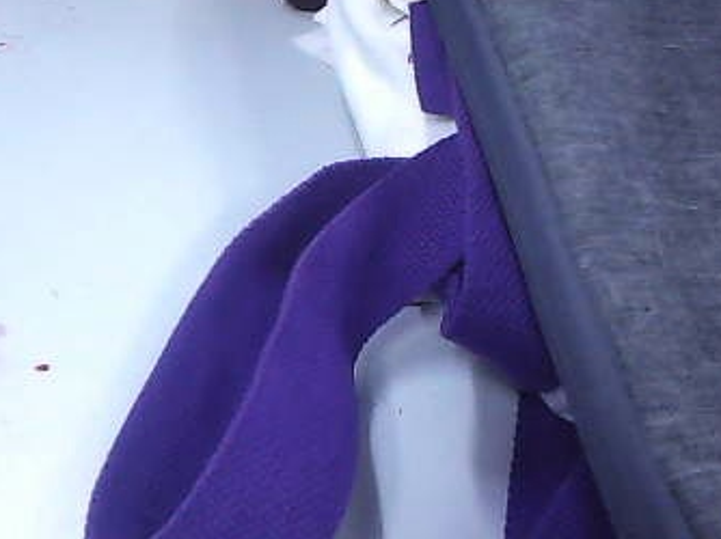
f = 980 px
How far does the camera sit from the spot at (x=318, y=37) (cm)? Return JSON. Answer: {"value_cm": 41.6}
I want to know how far the spot at (x=50, y=361) is from the camera. Measure in cm. Return JSON. Answer: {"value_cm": 27.6}
Which lies at the greater depth: the spot at (x=409, y=76) or the spot at (x=219, y=514)? Return JSON. Answer: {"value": "spot at (x=409, y=76)"}
Report the depth value at the spot at (x=696, y=139). Measure in cm. Return JSON. Answer: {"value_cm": 23.8}
How far off is the spot at (x=558, y=26) from whoever took this picture (cm)? Return JSON. Answer: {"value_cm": 25.7}
The spot at (x=219, y=514) from the spot at (x=318, y=37), distance (cm)? Return JSON. Answer: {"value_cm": 25.9}
How far does the camera sit from the spot at (x=91, y=242) (cm)? Return JSON. Answer: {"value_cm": 31.4}
